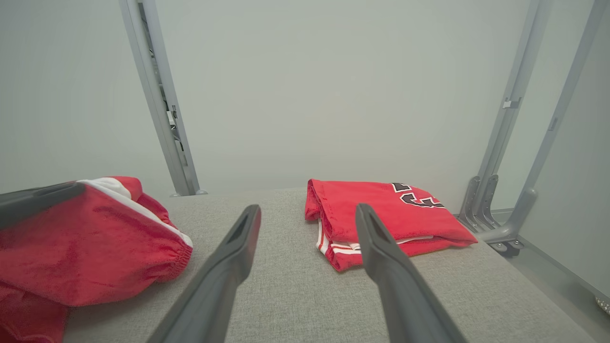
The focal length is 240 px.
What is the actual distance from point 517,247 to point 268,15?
1017 millimetres

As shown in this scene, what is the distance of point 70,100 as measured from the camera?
58.9 centimetres

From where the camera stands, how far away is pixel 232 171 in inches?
28.98

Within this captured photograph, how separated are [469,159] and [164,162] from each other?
1004 millimetres

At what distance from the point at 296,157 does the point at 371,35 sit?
398 mm

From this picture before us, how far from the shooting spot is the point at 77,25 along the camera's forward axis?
0.53 m

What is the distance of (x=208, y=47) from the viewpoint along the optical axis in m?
0.59

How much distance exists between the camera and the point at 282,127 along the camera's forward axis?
0.70m

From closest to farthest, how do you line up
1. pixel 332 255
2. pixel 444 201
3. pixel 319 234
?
pixel 332 255
pixel 319 234
pixel 444 201

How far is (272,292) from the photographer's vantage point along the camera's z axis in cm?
24.2

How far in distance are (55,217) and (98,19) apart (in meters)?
0.61

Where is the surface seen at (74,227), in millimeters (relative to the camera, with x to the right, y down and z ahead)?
(-184, 45, 181)

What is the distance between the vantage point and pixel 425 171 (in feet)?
2.68

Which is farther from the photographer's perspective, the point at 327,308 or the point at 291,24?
the point at 291,24

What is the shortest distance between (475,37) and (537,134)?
1.180ft

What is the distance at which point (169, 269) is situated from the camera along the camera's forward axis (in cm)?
23.4

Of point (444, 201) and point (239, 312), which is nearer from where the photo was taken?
point (239, 312)

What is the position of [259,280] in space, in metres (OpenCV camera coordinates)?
(-0.049, 0.118, 0.255)

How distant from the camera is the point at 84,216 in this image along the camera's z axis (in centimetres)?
18.6

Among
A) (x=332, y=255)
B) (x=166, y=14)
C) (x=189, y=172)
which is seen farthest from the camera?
(x=189, y=172)

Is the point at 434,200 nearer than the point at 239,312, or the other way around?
the point at 239,312

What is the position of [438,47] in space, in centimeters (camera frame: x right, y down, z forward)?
(38.1, -35.6, 65.7)

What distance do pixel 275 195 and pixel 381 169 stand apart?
0.47 meters
